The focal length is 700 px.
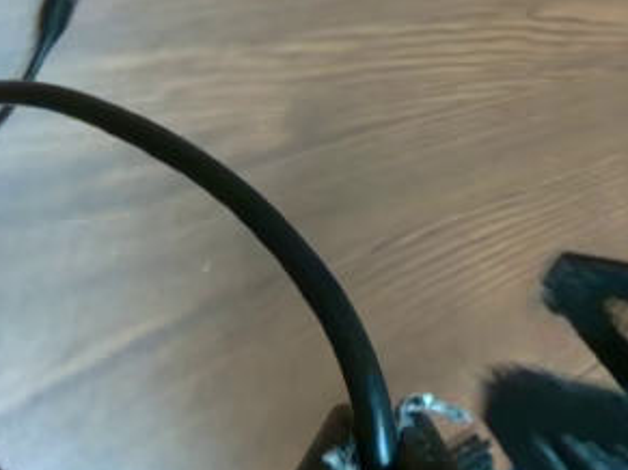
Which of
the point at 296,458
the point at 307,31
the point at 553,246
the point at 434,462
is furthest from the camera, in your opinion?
the point at 553,246

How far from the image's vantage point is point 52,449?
1.428ft

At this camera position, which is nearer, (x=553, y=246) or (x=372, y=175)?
(x=372, y=175)

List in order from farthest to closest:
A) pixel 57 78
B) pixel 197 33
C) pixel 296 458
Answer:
pixel 296 458
pixel 197 33
pixel 57 78

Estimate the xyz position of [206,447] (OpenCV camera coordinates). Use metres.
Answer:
(-0.070, 0.142, 0.490)

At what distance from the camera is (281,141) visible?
49.6cm

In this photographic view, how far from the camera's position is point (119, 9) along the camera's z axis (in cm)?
42.7

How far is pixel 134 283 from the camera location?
1.478 ft

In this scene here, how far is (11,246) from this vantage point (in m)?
0.41

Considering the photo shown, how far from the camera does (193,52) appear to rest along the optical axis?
45.5 cm

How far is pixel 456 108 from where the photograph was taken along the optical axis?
1.920ft

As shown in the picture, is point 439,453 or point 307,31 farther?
point 307,31

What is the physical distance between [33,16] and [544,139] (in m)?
0.45

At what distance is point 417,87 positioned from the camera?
559 mm

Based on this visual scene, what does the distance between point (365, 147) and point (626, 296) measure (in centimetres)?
32.4

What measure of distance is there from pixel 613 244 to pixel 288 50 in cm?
44.2

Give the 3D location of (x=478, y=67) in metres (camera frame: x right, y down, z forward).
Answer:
(0.144, -0.146, 0.593)

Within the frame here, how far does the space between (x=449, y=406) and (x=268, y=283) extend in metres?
0.22

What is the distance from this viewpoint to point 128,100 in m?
0.44

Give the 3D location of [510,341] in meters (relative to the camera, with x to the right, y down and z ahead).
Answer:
(0.186, 0.100, 0.650)

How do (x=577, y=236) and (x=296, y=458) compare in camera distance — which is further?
(x=577, y=236)

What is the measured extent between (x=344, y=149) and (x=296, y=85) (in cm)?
6.2

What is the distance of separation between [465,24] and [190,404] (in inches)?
14.64
